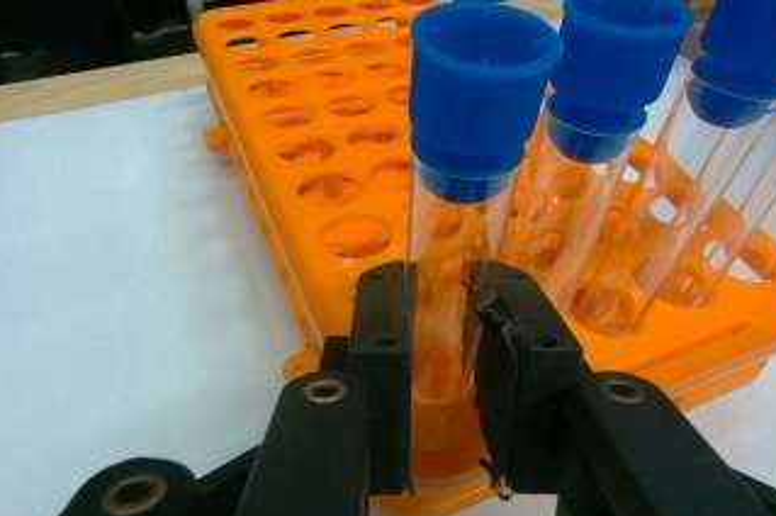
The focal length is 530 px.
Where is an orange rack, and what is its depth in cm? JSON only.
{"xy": [307, 59], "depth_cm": 21.5}
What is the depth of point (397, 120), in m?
0.182
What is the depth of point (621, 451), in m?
0.060
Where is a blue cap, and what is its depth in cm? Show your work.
Location: (487, 45)
Edge pixels: (409, 101), (538, 105)
Size in the image = √((538 - 409)² + (105 - 101)²) = 129 px
True size ≈ 1.5 cm
Distance = focal length · true size / size in the image = 530 · 1.5 / 129 = 6.2 cm
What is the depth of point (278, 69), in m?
0.207
